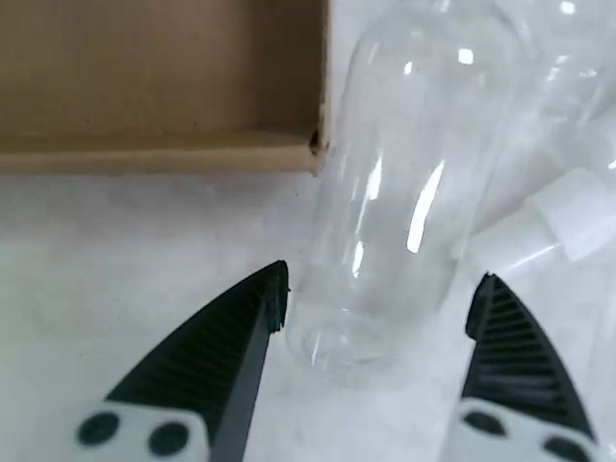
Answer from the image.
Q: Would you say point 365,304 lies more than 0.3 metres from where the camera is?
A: no
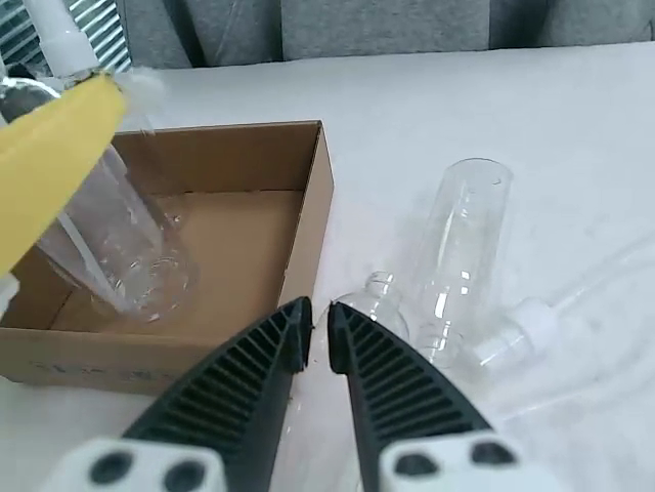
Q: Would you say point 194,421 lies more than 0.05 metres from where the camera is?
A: yes
